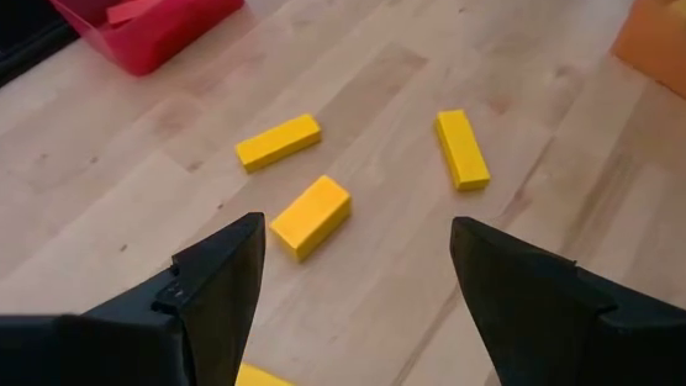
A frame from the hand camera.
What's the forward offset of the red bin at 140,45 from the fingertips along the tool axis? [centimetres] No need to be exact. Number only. 32
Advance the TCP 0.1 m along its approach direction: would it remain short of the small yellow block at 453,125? yes
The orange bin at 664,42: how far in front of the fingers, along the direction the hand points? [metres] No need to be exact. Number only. 0.28
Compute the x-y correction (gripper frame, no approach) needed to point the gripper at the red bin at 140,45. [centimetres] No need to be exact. left by 19, up by 4
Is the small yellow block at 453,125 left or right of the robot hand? right
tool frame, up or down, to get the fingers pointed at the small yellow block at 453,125 down
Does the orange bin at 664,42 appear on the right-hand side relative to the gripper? yes
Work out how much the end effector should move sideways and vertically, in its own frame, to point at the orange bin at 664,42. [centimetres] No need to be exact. right by 30, up by 4
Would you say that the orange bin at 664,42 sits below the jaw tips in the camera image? no
